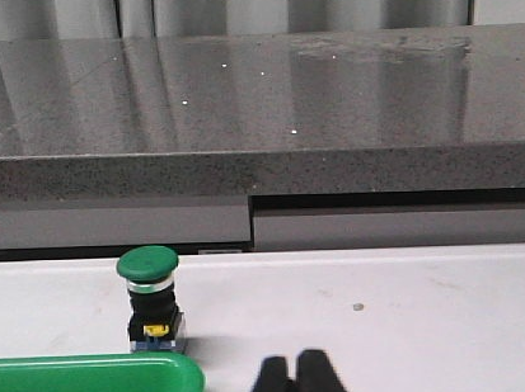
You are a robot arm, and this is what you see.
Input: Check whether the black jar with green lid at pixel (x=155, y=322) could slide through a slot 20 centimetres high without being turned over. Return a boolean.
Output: True
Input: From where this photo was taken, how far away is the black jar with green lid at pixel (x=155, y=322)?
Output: 40.0 centimetres.
